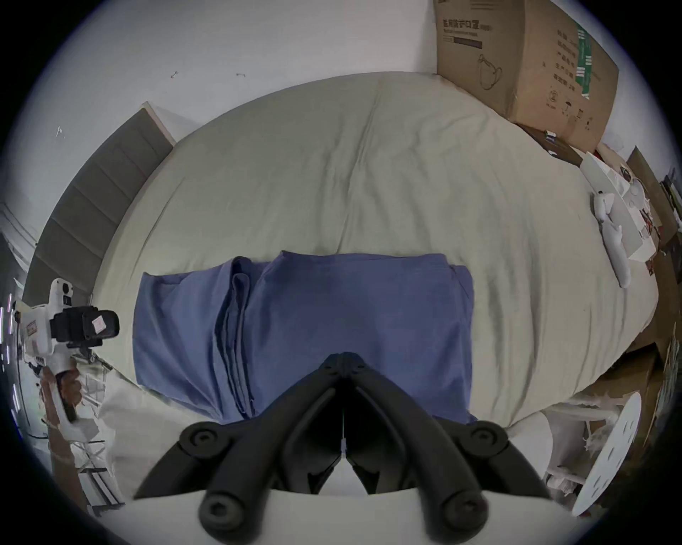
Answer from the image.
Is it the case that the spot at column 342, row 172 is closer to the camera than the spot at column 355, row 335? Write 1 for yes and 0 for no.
0

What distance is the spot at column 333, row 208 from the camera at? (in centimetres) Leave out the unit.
24

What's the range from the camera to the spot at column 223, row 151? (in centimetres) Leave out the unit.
41

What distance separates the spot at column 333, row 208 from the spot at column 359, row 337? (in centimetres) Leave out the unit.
16

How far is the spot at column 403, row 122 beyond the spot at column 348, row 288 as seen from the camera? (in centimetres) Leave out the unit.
16

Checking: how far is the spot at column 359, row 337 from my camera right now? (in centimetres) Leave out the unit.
14

